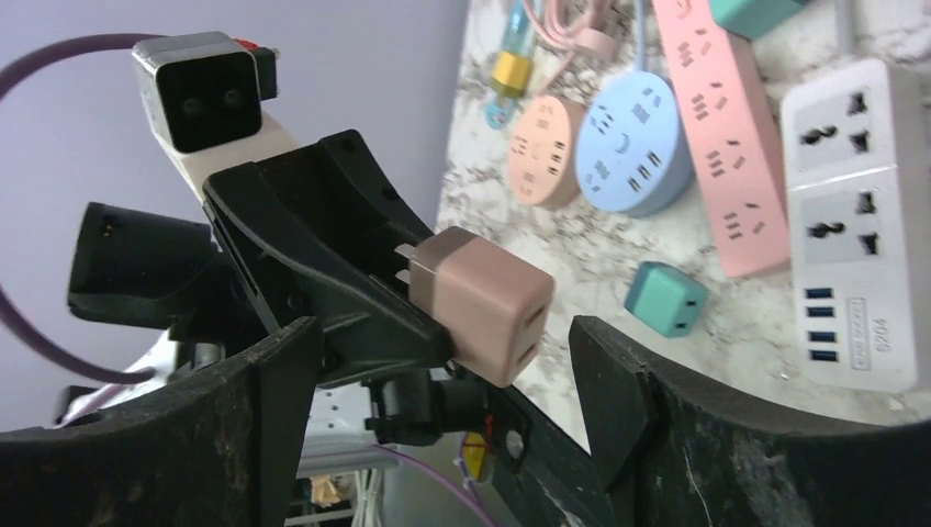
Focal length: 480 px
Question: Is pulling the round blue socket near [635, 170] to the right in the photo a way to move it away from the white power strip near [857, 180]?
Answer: No

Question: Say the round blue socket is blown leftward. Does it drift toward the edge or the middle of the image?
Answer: The middle

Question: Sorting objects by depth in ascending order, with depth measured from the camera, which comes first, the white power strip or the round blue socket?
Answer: The white power strip

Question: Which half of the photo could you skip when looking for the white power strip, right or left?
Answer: Left

